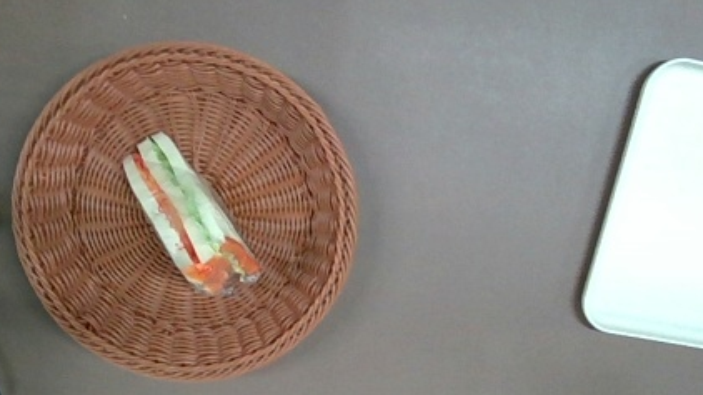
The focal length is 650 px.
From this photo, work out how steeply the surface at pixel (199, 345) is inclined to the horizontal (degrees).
Around 46 degrees

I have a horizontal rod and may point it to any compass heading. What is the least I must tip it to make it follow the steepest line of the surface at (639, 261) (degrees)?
Around 1 degree

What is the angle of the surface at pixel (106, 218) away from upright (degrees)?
Around 89 degrees

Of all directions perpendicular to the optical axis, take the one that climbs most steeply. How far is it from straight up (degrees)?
Around 81 degrees

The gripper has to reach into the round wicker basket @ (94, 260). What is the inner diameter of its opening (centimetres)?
Around 27.5cm

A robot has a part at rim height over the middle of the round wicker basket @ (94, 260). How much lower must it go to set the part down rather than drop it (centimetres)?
Around 4.3cm

